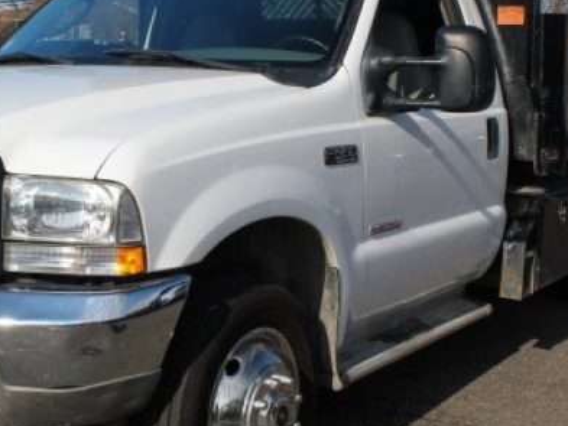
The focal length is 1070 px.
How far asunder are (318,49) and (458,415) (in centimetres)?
198

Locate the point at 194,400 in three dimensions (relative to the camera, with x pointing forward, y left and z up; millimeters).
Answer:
(3387, 284, -594)

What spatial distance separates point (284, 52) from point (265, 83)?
1.34 feet

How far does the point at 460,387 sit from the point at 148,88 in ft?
9.08

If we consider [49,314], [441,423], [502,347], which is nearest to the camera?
[49,314]

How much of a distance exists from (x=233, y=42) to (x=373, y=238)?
98 centimetres

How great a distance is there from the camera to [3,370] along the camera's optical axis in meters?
3.02

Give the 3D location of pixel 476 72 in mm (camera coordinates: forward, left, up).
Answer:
(4062, -714, 524)

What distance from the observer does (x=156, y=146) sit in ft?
10.5

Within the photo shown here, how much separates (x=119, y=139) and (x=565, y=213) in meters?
3.48

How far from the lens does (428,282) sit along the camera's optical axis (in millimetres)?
4826

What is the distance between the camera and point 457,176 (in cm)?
489

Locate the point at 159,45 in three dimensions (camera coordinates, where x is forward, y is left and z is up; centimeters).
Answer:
(450, 53, 71)

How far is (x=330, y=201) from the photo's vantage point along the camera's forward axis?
156 inches

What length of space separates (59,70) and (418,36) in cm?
177

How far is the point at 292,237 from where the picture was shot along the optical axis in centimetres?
401

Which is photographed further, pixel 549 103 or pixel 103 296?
pixel 549 103

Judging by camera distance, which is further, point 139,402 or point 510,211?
point 510,211

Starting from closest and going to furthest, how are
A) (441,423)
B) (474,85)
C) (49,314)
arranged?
(49,314), (474,85), (441,423)

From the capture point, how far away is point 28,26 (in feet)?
16.5

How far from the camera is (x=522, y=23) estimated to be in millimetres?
5401

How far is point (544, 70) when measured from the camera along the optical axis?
18.5 feet

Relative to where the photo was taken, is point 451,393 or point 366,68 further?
point 451,393
